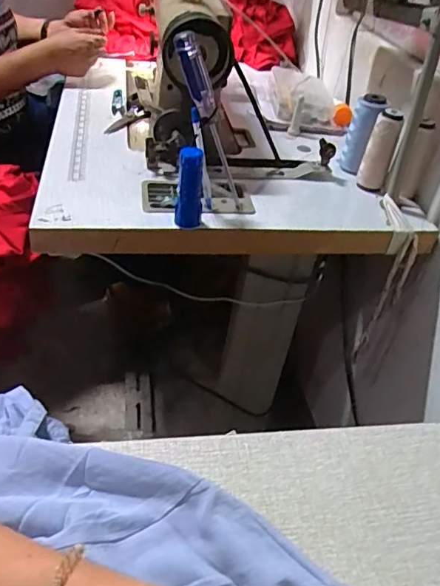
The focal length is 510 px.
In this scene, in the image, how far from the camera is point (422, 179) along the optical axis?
730 mm

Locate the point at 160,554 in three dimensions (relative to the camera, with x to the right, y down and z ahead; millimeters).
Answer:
(-38, 163, 327)

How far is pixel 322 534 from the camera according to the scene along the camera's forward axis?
354mm

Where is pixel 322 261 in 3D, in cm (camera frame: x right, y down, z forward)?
(18.0, -5.5, 89.5)

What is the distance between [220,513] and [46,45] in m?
0.869

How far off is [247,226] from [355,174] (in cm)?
23.8

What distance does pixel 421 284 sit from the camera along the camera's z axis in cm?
76.1

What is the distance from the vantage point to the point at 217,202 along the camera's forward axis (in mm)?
680

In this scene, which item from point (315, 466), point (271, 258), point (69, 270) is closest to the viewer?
point (315, 466)

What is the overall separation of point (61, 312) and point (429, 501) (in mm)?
1347

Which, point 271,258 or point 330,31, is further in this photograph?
point 330,31

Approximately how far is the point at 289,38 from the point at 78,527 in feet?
3.875

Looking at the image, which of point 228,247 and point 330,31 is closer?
point 228,247

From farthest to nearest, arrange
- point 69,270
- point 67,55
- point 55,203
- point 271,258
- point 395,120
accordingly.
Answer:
1. point 69,270
2. point 67,55
3. point 271,258
4. point 395,120
5. point 55,203

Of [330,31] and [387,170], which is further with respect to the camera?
[330,31]

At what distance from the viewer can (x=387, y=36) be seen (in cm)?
92.5

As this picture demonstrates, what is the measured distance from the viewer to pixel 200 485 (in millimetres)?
350

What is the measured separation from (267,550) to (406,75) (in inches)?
31.38

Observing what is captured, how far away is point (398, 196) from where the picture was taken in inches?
27.95

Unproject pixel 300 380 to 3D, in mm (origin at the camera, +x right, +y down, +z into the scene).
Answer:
(170, 184, 1087)

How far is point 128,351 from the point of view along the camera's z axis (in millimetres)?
1506

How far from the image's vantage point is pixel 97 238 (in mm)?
617

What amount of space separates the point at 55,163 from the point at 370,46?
2.078 ft
